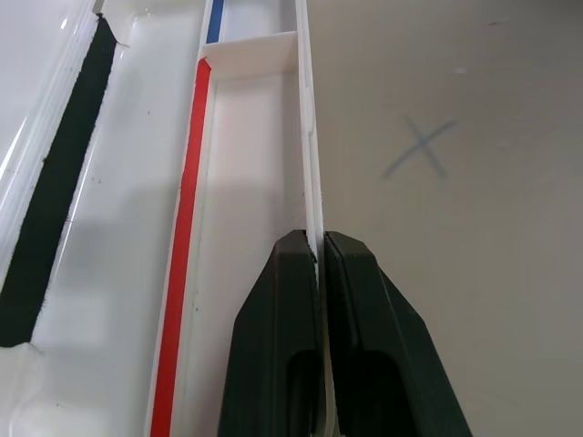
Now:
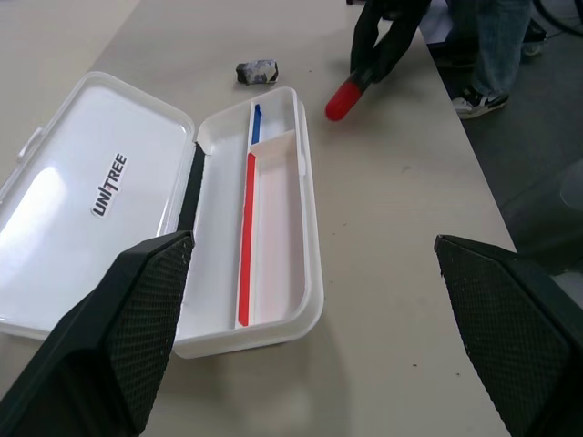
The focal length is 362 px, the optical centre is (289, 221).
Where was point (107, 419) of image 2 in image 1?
on the gripper
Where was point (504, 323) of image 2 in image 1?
on the gripper
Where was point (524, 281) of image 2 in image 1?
on the gripper
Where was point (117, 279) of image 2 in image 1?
on the gripper
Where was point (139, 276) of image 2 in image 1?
on the gripper
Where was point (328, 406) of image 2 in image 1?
out of view
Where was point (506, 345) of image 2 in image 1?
on the gripper
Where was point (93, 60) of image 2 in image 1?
out of view
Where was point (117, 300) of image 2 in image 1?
on the gripper
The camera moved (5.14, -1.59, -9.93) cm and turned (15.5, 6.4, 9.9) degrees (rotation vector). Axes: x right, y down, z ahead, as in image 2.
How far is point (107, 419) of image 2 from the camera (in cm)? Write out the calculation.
Same point in image 1: it moves with the camera, so can't triangulate
Depth ≈ 6.1 cm
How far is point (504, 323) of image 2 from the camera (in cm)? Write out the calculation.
Same point in image 1: it moves with the camera, so can't triangulate
Depth ≈ 7.0 cm
